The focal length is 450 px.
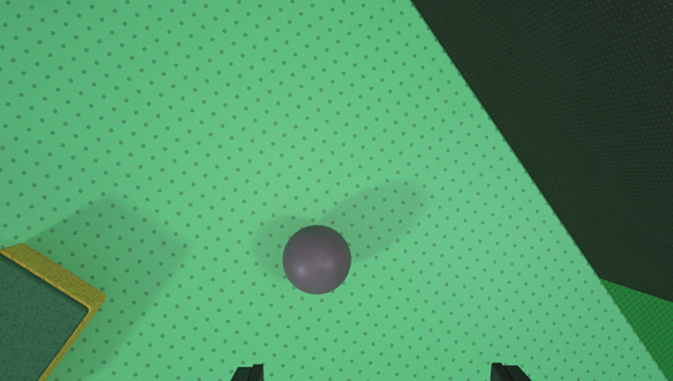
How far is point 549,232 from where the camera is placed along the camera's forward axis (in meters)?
0.322

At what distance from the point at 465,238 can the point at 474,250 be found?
1.1cm

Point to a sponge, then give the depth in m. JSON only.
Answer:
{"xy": [40, 313], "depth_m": 0.244}

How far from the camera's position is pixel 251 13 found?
0.936ft

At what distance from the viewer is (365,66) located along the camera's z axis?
0.975 feet

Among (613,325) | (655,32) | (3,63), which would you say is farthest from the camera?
(655,32)

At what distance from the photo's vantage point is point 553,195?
1.073 meters

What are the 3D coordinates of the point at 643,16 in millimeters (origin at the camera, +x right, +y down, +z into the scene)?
(396, -225, 574)

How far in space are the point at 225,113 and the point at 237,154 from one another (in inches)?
1.06

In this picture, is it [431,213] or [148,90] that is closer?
[148,90]

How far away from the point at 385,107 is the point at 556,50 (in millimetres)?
586

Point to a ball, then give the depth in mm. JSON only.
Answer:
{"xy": [317, 259], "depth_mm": 256}

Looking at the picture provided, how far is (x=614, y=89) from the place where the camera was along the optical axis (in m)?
0.694

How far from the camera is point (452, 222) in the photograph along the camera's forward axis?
1.020 feet

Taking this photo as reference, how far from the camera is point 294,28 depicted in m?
0.290

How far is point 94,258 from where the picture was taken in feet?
0.914

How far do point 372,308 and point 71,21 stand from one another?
26.4cm

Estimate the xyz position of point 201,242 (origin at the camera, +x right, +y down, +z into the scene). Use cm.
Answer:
(-8.7, 3.4, 28.7)

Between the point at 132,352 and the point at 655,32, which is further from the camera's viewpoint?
the point at 655,32
